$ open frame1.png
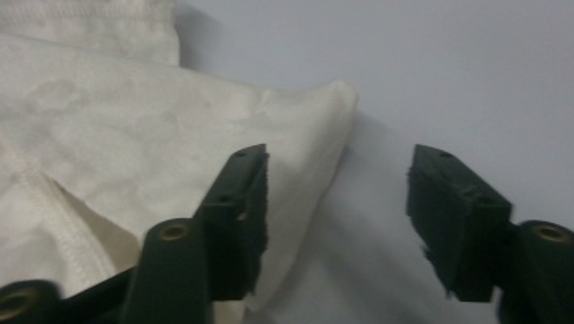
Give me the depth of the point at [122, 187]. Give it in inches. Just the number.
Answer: 4.9
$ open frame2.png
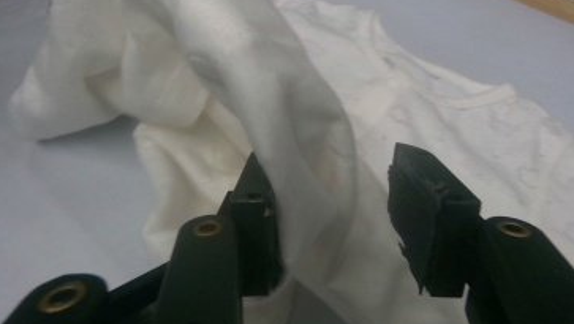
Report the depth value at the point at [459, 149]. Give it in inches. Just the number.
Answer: 7.8
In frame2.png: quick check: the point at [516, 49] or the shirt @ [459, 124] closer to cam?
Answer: shirt @ [459, 124]
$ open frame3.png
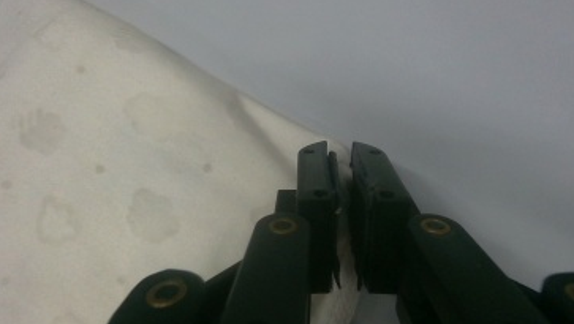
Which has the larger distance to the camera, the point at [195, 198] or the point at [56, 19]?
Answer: point at [56, 19]
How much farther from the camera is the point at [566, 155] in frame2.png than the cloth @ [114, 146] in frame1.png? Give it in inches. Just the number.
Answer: 2.2
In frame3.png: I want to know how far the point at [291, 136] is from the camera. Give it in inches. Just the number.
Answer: 4.9
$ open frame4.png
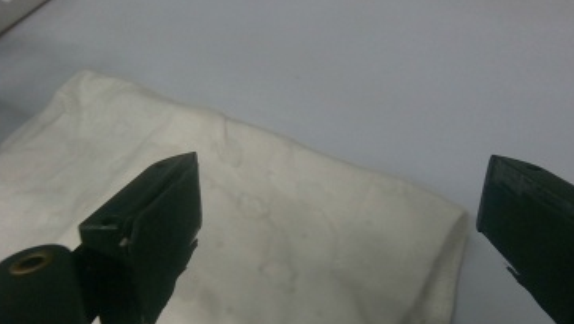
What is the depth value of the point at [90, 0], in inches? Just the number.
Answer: 13.7
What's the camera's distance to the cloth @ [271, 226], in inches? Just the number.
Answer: 6.9
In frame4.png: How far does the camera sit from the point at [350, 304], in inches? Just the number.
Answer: 5.8
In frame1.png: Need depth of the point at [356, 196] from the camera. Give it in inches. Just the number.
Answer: 5.5
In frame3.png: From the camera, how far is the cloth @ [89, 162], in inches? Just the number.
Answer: 5.5
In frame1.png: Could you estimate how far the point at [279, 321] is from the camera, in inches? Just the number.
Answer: 4.8
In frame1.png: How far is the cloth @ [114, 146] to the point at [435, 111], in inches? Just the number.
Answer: 5.5
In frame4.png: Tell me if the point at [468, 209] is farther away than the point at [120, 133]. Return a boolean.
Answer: False
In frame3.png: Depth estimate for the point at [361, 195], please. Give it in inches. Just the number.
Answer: 3.3
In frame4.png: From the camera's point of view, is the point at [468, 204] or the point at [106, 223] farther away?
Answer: point at [468, 204]
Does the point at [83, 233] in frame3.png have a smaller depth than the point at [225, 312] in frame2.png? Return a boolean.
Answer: False
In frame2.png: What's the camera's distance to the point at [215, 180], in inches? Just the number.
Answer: 5.5
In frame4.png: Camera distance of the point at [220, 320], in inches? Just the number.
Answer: 6.1
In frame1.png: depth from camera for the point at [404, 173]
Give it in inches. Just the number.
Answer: 5.6
